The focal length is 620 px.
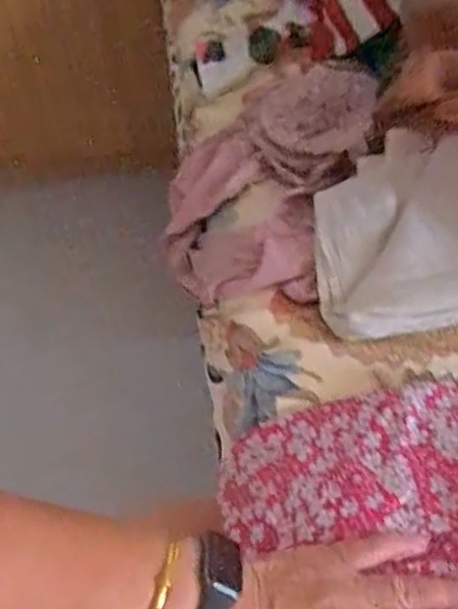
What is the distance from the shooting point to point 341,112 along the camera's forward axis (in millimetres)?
625

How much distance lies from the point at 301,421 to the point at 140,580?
0.555ft

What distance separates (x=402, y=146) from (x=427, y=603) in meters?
0.349

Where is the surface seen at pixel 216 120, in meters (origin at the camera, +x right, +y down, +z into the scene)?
(-0.013, -0.196, 0.677)

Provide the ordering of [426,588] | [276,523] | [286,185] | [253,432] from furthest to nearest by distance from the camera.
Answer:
[286,185]
[253,432]
[276,523]
[426,588]

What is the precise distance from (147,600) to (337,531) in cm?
13.0

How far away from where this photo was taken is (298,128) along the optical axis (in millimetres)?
620

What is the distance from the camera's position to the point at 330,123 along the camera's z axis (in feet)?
2.040

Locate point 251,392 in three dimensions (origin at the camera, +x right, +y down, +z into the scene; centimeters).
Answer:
(1.7, 6.9, 47.7)

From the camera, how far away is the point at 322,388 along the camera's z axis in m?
0.465

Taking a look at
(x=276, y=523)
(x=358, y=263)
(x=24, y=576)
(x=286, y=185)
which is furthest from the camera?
(x=286, y=185)

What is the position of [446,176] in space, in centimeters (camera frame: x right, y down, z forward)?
(17.0, -10.0, 49.0)

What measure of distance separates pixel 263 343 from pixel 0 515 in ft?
0.827

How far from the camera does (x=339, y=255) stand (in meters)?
0.510

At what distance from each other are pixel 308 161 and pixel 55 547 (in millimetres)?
420

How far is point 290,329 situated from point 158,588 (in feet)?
0.788

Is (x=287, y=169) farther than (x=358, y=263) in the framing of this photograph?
Yes

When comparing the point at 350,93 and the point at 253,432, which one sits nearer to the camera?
the point at 253,432

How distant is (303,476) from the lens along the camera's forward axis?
1.352 ft

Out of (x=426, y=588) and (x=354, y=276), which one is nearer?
(x=426, y=588)

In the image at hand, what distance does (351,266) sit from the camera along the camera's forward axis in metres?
0.502

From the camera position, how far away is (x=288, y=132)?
0.619 metres

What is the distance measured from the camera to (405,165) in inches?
20.10
